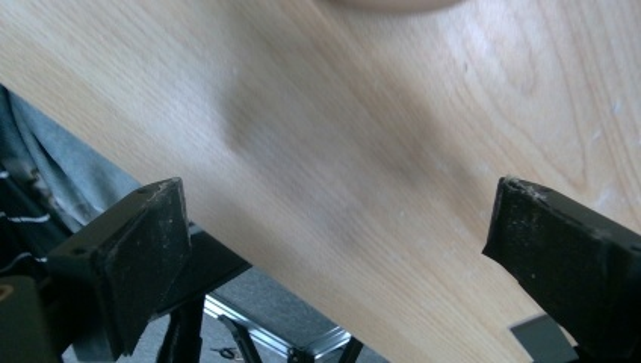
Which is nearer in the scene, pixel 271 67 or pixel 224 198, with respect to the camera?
pixel 271 67

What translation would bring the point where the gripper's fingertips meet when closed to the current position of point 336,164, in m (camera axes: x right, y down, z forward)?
(-0.003, -0.013, 0.006)

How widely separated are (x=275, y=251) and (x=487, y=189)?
0.088 m

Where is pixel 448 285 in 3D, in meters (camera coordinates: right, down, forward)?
(0.059, 0.048, 0.151)

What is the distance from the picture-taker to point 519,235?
0.080 metres

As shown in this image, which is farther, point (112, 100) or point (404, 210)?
point (404, 210)

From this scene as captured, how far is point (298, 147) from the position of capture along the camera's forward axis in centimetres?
11.5

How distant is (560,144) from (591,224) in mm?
63

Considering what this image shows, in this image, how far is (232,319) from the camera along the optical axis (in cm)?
124.8

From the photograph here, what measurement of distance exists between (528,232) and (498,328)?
0.386 feet

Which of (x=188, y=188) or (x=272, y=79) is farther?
(x=188, y=188)

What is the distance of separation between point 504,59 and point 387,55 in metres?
0.036

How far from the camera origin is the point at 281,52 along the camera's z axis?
0.099 m

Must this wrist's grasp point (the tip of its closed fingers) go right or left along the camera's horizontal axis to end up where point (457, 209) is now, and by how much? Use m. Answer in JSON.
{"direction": "right", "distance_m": 0.045}

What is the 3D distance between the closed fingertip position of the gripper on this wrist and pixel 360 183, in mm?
13

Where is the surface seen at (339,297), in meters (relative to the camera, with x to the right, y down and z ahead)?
(0.009, 0.055, 0.155)

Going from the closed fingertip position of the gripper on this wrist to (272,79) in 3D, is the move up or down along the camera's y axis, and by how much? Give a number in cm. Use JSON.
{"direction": "up", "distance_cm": 3.8}

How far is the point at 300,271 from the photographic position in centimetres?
14.6

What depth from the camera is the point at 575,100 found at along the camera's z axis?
10.7cm

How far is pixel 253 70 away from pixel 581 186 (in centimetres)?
12.7

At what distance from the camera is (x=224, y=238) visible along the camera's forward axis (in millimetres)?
136

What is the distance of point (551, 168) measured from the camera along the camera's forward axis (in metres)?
0.120

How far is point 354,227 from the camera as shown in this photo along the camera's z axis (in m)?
0.133

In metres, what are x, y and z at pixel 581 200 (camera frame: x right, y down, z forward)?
(0.101, 0.007, 0.126)

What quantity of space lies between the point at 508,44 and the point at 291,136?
2.87 inches
